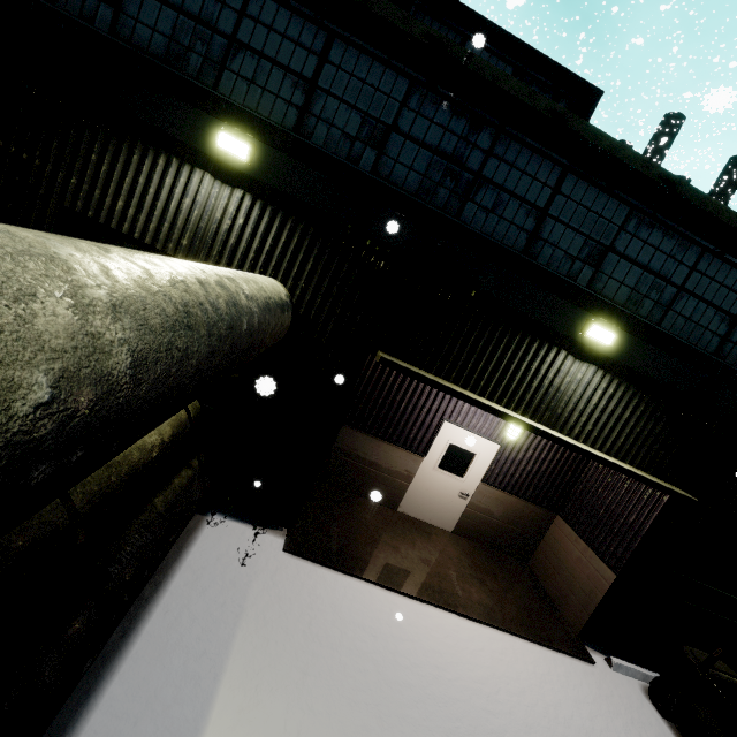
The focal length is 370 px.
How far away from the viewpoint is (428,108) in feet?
17.5

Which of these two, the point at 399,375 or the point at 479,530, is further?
the point at 479,530

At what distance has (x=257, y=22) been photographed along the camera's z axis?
502cm

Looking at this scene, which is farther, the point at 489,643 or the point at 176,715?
the point at 489,643

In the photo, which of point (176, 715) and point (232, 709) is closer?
point (176, 715)

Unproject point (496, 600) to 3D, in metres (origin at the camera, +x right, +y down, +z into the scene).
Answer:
(2.51, 4.53, 7.19)

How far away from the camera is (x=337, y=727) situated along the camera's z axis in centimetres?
392

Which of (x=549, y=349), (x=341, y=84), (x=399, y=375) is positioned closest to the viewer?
(x=341, y=84)

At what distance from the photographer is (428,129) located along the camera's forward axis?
5.40 meters

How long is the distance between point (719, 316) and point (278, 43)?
811cm

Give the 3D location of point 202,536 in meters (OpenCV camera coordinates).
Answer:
(-2.49, 2.51, 5.51)

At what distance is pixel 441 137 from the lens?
5434mm

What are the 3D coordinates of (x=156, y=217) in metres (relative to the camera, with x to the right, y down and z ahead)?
(-3.06, -2.18, 5.30)

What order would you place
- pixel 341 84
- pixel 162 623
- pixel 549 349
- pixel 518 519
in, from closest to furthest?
pixel 162 623, pixel 341 84, pixel 549 349, pixel 518 519

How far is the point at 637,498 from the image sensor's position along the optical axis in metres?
7.28

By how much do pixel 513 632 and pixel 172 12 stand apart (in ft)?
35.8

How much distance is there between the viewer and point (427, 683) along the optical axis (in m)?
4.90

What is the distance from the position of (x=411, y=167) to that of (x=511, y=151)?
1.53m

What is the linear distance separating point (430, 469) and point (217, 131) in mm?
7494

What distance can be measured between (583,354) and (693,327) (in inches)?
80.0

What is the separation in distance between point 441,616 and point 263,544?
10.6ft

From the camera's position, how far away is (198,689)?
3693mm

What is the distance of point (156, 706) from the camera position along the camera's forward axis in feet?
11.2
